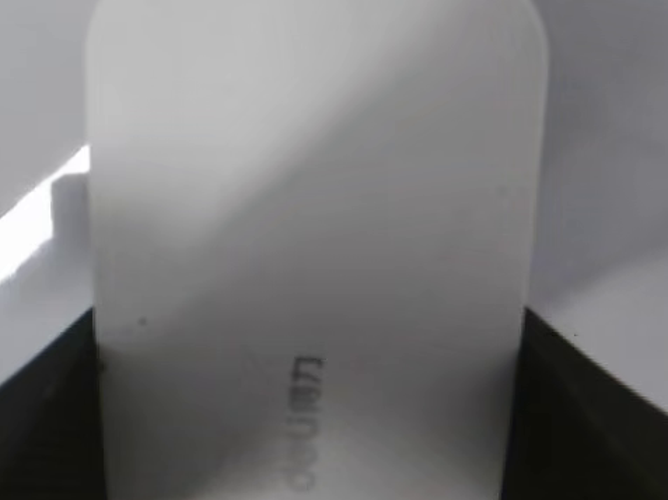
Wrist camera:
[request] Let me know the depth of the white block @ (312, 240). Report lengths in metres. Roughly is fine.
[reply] 0.10 m
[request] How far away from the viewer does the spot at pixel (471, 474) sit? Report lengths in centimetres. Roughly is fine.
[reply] 11 cm
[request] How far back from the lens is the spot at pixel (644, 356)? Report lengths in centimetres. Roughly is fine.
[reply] 17 cm
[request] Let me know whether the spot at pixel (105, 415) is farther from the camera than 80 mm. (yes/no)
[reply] yes
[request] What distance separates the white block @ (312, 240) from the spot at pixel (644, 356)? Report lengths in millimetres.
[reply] 116 mm
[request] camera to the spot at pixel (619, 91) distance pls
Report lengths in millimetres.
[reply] 151 mm
